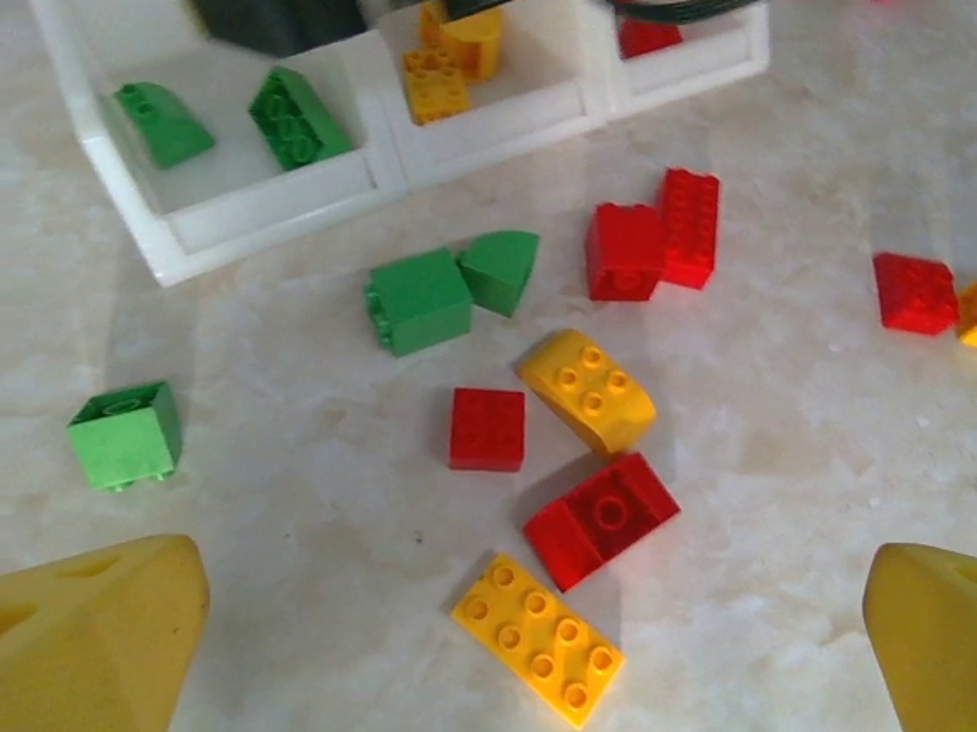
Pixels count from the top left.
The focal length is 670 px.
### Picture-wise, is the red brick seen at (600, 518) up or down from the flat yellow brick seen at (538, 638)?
Up.

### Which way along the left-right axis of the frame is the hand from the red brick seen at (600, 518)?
Left.

